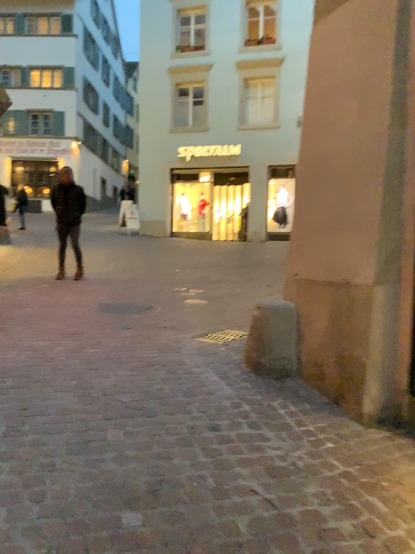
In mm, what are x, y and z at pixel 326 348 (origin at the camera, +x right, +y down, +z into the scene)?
(784, 507, 3002)

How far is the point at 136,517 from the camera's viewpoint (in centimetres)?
174

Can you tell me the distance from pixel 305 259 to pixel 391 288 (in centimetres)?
73

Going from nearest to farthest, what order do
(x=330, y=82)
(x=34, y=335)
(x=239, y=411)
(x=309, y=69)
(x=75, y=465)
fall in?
(x=75, y=465) → (x=239, y=411) → (x=330, y=82) → (x=309, y=69) → (x=34, y=335)

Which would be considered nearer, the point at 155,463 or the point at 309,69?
the point at 155,463

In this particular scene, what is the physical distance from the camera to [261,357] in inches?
129

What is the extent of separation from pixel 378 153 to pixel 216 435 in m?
1.84

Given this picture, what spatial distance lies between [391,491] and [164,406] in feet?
4.15

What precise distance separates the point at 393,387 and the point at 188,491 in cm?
140

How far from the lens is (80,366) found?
3246mm

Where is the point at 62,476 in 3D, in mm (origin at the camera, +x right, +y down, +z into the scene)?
(-616, 877, 1960)

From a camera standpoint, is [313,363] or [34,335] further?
[34,335]

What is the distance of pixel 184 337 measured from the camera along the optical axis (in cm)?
407

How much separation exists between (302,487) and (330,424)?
64 centimetres

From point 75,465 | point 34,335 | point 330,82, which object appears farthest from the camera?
point 34,335

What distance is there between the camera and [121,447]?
2.21 m

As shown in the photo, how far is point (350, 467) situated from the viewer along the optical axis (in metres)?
2.19

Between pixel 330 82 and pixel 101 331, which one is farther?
pixel 101 331

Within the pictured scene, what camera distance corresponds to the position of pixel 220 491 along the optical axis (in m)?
1.94

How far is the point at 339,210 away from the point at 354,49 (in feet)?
3.33

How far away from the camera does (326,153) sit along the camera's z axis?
310 cm

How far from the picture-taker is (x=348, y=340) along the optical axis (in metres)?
2.83

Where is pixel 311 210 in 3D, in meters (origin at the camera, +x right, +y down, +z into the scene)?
(0.73, -0.43, 3.21)
